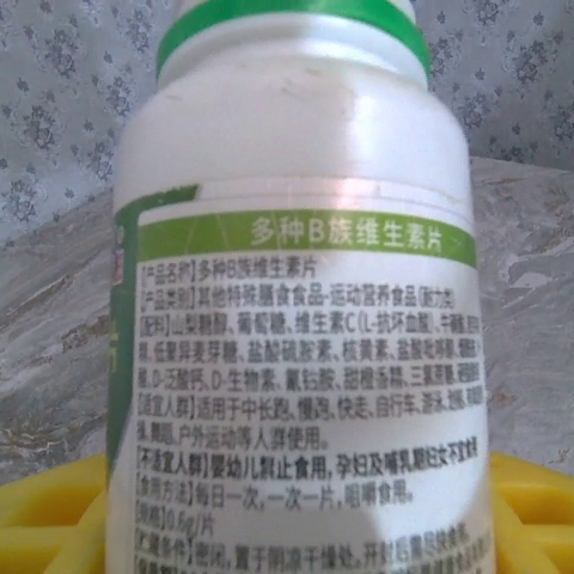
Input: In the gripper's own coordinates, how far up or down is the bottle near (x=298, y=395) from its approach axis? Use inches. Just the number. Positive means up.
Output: 1.6
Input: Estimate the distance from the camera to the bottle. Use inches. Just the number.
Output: 1.9
